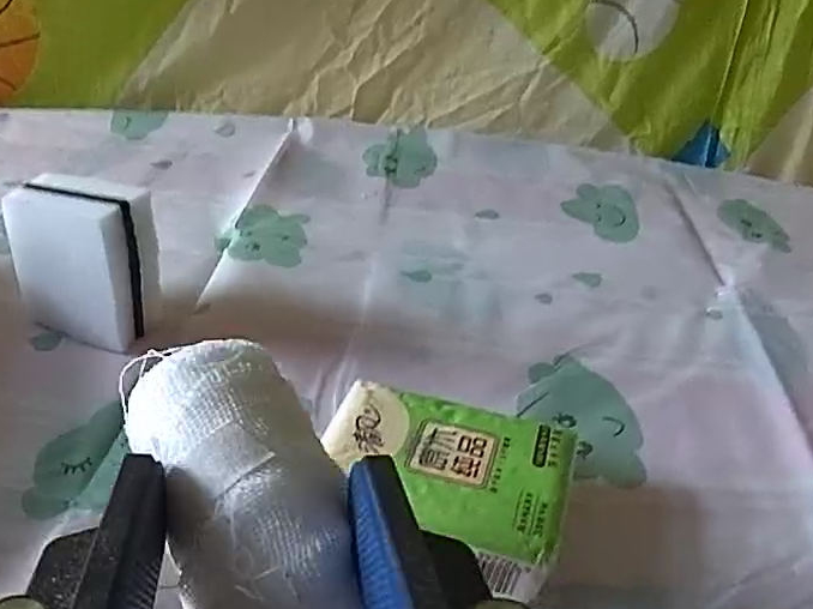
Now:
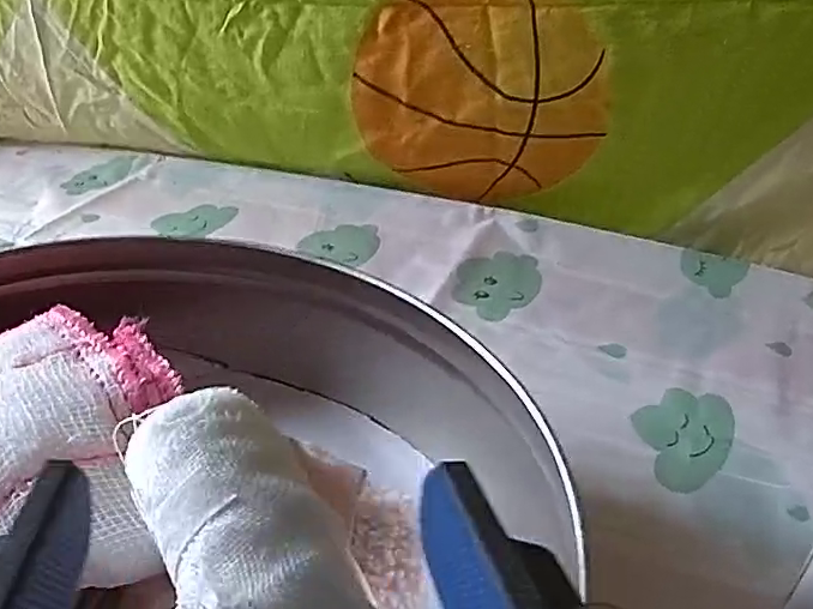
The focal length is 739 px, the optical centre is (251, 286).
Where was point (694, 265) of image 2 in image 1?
[122, 121]
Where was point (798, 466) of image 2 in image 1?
hidden
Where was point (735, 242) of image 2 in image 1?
[172, 101]
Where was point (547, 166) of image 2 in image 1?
[9, 69]
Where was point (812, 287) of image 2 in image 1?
[226, 120]
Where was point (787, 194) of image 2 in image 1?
[196, 52]
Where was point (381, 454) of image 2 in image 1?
out of view
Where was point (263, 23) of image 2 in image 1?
out of view
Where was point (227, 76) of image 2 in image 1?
out of view
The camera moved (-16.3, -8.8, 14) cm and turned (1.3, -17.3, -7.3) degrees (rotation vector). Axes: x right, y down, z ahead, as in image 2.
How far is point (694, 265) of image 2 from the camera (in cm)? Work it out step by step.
Same point in image 1: (122, 121)
Lens distortion: too large to triangulate
Estimated depth ~ 34.3 cm
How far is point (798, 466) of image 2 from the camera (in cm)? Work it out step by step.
Same point in image 1: hidden, so can't triangulate
Estimated depth ~ 21.7 cm
